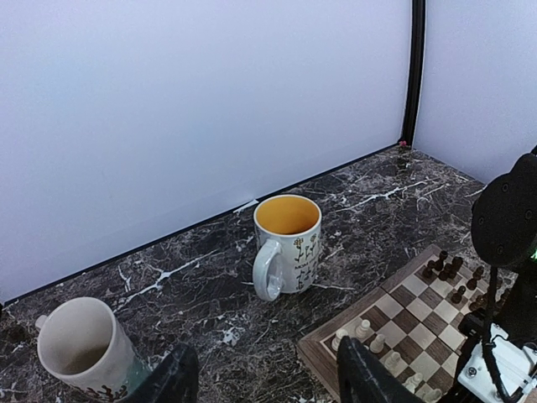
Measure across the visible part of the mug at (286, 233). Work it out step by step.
Physical span ≈ 13.8 cm
Edges: (285, 292), (288, 194)
Span in the image = sqrt((288 - 285)^2 + (292 - 194)^2) = 98 px
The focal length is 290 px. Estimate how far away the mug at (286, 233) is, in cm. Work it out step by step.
Depth = focal length * physical span / span in the image = 290 * 13.8 / 98 = 40.8 cm
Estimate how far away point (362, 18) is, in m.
0.551
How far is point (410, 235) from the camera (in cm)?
48.0
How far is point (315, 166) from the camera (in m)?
0.694
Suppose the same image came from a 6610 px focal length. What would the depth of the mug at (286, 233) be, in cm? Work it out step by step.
Depth = focal length * physical span / span in the image = 6610 * 13.8 / 98 = 930.8 cm
